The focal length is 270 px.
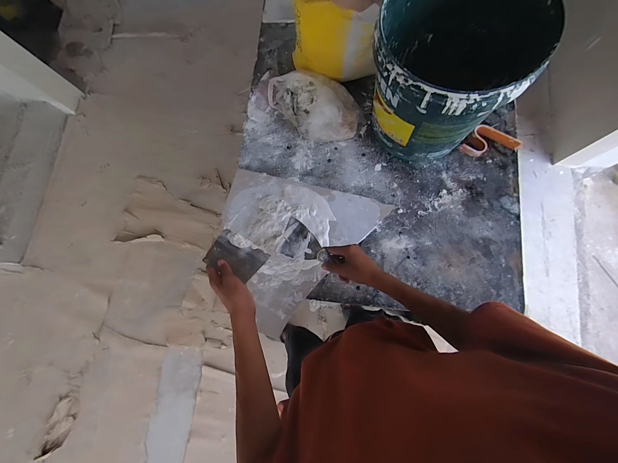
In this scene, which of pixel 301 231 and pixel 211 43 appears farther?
pixel 211 43

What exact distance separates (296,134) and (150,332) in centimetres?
143.5

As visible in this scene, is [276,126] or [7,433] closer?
[276,126]

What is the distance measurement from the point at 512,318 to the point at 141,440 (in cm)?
187.2

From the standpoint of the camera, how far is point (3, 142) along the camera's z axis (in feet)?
5.666

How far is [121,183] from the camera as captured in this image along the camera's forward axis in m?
1.741

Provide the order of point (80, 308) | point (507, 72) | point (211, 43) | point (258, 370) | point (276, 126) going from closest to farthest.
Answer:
1. point (258, 370)
2. point (507, 72)
3. point (276, 126)
4. point (80, 308)
5. point (211, 43)

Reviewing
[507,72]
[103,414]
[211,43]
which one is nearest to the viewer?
[507,72]

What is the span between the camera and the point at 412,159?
0.742 metres

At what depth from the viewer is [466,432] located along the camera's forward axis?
253 mm

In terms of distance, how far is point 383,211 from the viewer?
0.755 meters

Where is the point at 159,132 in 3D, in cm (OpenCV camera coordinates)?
(-103.3, -68.6, 187.7)

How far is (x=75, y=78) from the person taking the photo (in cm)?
197.7

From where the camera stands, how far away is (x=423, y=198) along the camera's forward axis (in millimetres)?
754

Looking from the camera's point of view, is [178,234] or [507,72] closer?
[507,72]

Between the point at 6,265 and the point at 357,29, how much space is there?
2.328 meters

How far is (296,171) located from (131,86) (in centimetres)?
190.6

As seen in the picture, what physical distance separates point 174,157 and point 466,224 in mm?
1754

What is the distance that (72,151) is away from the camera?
5.999ft

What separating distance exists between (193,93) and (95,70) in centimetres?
79.7

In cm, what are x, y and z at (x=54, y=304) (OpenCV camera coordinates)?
(-153.1, 43.6, 163.4)

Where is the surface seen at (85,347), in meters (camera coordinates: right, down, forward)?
(-1.297, 0.673, 1.577)

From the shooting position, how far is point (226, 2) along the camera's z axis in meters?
2.061
